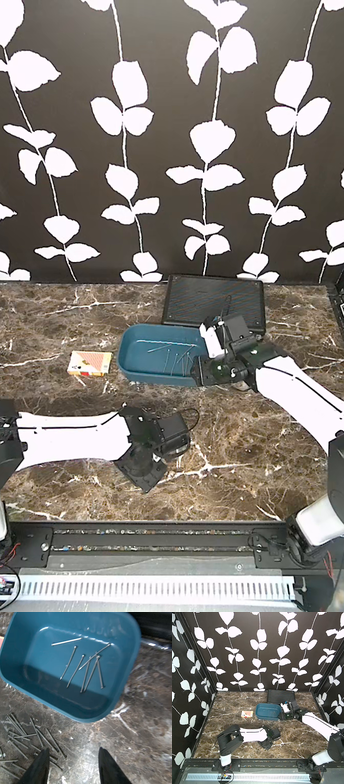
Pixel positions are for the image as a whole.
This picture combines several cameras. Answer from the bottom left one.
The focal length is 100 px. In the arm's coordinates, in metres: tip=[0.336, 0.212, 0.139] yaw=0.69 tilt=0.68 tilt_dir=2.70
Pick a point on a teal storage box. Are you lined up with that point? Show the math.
Teal storage box: pixel (9, 646)
Where the gripper would land, going straight down: (93, 729)
Offset right in the image ≈ -0.171 m
Offset up in the image ≈ 0.163 m
Image right, in the arm's axes = (cos(yaw), sin(yaw)) = (cos(0.69), sin(0.69)) = (0.771, 0.637)
Image up, in the arm's axes = (-sin(yaw), cos(yaw)) = (-0.637, 0.771)
Move = offset right × image right + offset up × image up = -0.171 × (0.771, 0.637) + 0.163 × (-0.637, 0.771) = (-0.236, 0.017) m
Target = tip + move = (0.336, 0.212) + (-0.236, 0.017) = (0.100, 0.229) m
Length of the move = √((-0.236)² + 0.017²) = 0.237 m
Lined up (within 0.02 m)? 0.237 ≥ 0.02, so no
